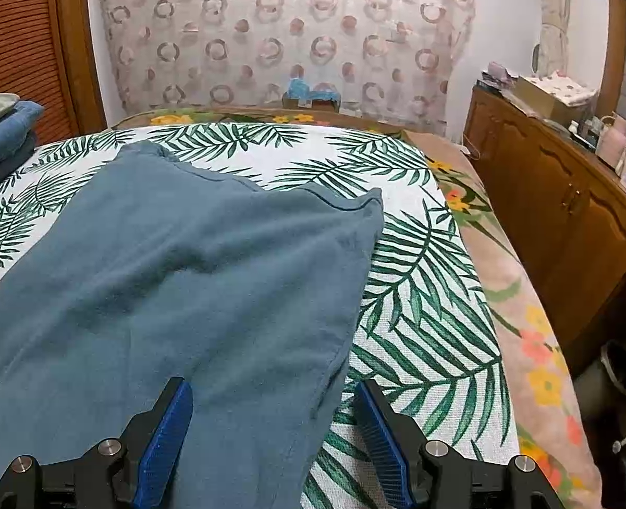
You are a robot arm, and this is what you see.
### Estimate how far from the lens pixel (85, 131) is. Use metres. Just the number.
1.086

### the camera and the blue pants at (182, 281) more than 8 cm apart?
yep

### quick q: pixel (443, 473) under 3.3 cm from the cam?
nope

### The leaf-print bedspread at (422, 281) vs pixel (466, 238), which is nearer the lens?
leaf-print bedspread at (422, 281)

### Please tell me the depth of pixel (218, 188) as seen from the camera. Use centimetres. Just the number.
20.6

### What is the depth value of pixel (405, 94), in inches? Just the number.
67.2

